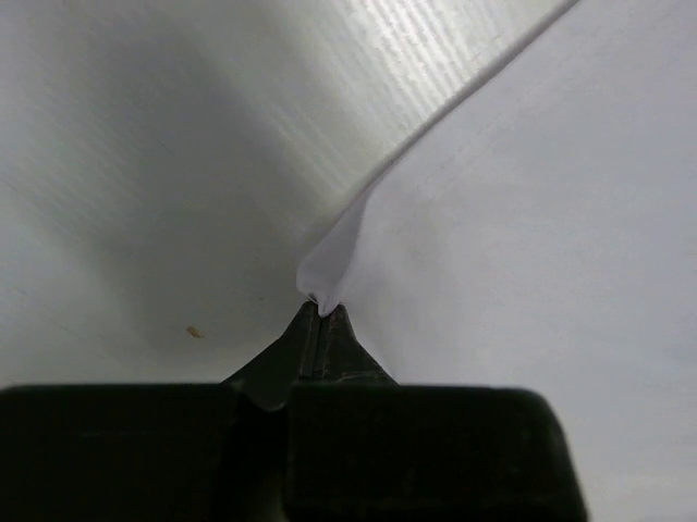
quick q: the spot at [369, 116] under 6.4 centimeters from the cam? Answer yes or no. no
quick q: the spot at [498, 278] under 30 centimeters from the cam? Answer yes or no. yes
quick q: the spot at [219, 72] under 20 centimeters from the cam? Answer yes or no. yes
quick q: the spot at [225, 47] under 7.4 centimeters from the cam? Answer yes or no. no
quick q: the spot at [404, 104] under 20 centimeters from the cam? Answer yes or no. yes
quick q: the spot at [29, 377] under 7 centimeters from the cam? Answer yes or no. no
